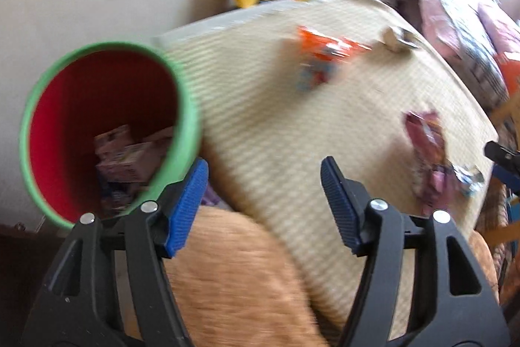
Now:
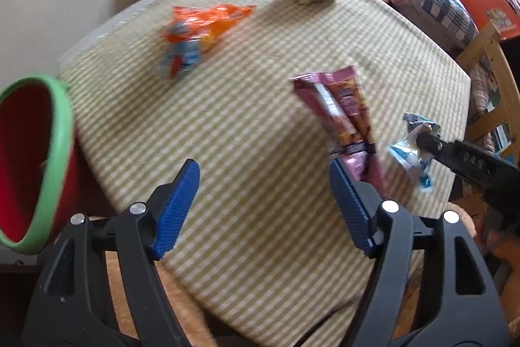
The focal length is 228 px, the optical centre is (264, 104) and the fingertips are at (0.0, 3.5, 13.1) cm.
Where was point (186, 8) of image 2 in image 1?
[309, 30]
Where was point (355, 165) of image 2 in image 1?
[439, 180]
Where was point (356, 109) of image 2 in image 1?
[441, 143]
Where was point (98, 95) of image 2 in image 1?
[223, 86]
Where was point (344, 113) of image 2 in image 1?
[437, 144]
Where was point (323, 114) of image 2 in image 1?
[420, 143]
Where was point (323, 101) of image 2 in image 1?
[424, 134]
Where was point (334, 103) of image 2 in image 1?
[431, 136]
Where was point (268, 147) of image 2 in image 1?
[377, 162]
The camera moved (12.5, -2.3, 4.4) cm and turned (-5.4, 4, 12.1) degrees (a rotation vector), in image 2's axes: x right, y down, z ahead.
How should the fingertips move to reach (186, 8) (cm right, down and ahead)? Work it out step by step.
In image 1: (309, 30)
Lens distortion: too large to triangulate
Depth by eye: about 28.0 cm
Right of the camera: about -10.8 cm
Down from the camera: about -13.1 cm
Offset = (right, down, depth) - fingertips = (-10.8, -13.1, 28.0) - (0.0, 3.5, 13.1) = (-10.8, -16.6, 14.9) cm
Between the fingers? no
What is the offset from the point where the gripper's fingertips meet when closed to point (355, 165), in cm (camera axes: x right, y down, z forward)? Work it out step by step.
In image 1: (439, 180)
Lens distortion: too large to triangulate
Depth by eye: about 16.9 cm
Right of the camera: about 7.3 cm
Down from the camera: about 5.0 cm
Offset = (right, down, depth) - fingertips = (7.3, 5.0, 16.9) - (0.0, 3.5, 13.1) = (7.3, 1.5, 3.8) cm
Between the fingers? no
